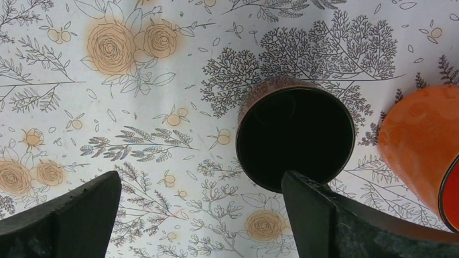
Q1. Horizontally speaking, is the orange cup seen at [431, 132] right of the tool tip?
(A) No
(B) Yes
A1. B

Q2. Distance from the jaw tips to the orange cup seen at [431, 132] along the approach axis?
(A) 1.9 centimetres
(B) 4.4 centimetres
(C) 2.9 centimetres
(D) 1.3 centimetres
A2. B

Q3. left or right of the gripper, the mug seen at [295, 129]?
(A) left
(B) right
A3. B

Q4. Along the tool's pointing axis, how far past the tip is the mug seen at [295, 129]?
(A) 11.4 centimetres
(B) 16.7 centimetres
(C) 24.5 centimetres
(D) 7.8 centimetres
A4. D

